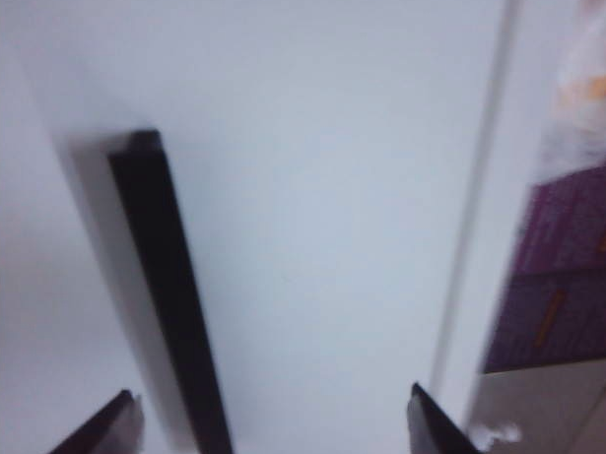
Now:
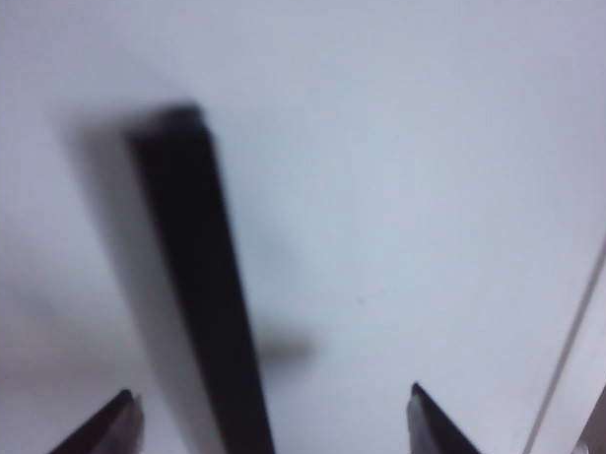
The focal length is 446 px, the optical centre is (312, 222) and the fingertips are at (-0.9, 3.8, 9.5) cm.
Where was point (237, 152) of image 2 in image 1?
[184, 160]
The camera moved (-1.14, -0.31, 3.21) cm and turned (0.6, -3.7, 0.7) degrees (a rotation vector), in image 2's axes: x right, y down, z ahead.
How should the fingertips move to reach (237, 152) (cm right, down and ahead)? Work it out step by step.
Same point in image 1: (184, 160)
Lens distortion: small
Without the rotation = (184, 160) rotated by (-0.6, 3.7, -0.7) degrees = (214, 167)
Shift in x = 214 - 237 = -23 px
Pixels from centre = 214 - 312 = -98 px
Depth = (focal length * move right - pixels from centre * move ahead) / shift = (446 * (-1.14) - (-98) * 3.21) / (-23) = (-508.44 - (-314.58)) / (-23) = -193.86 / (-23) = 8.4 cm
Right of the camera = (x - centre x) * depth / focal length = (237 - 312) * 8.4 / 446 = -1.4 cm
Down from the camera = (y - centre y) * depth / focal length = (152 - 222) * 8.4 / 446 = -1.3 cm
Offset = (right, down, depth) - fingertips = (-1.4, -1.3, 8.4) - (-0.9, 3.8, 9.5) = (-0.5, -5.1, -1.1) cm
Would closing now pinch that exact spot? no
